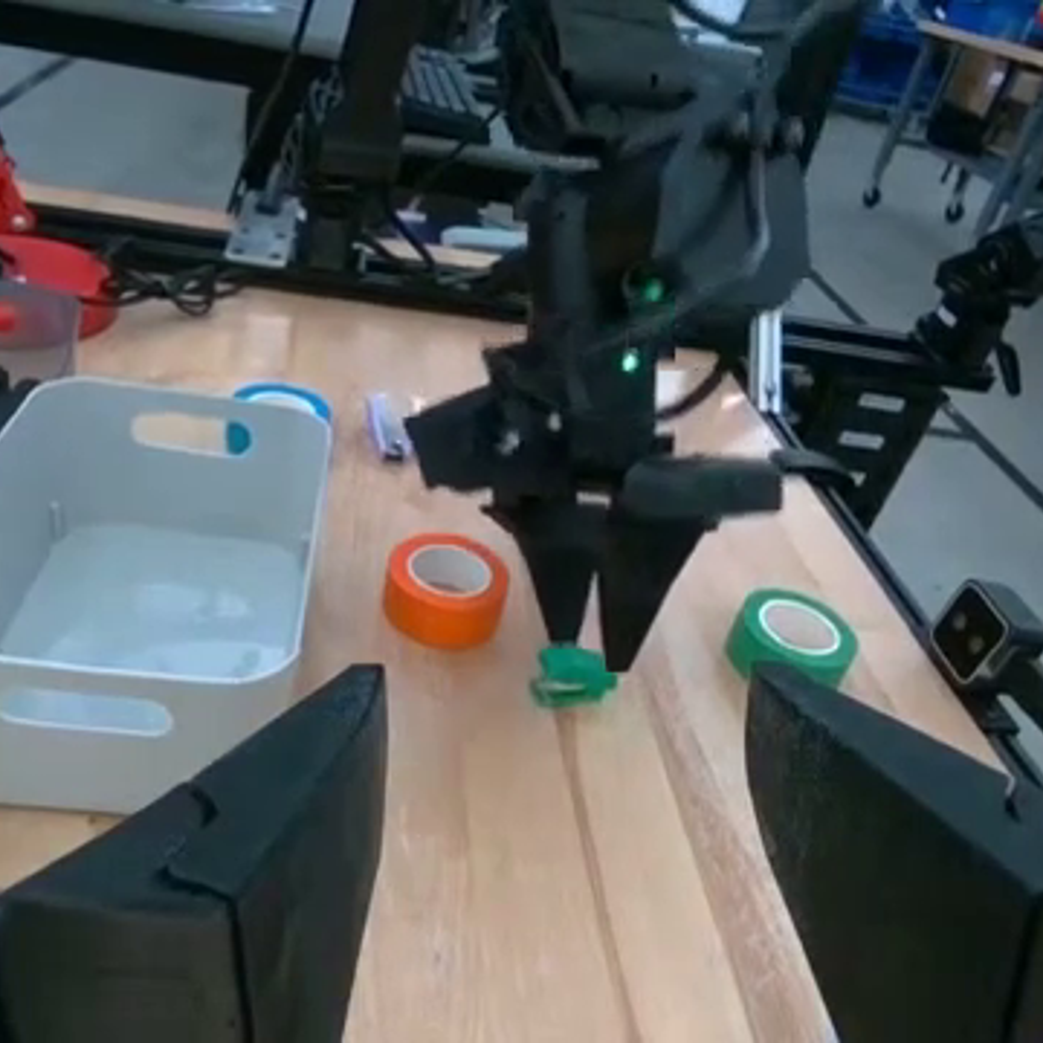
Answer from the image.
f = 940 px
For a 8.9 centimetres opening, is the orange-red tape narrow enough? Return a boolean.
True
